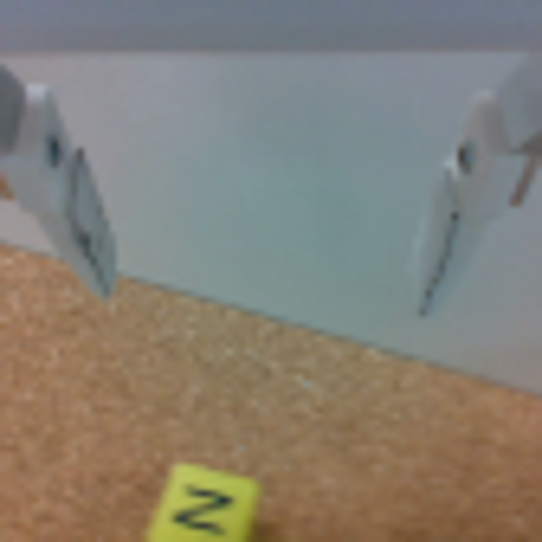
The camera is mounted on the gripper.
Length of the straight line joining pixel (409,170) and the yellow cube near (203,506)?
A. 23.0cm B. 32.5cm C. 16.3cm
B.
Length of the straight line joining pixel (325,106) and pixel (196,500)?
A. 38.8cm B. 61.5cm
A.
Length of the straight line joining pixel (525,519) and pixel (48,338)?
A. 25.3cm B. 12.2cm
A.
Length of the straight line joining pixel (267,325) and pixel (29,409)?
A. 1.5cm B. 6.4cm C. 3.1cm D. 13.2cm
D.
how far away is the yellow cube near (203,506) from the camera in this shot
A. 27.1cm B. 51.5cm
A.
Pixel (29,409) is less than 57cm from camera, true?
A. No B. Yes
B.
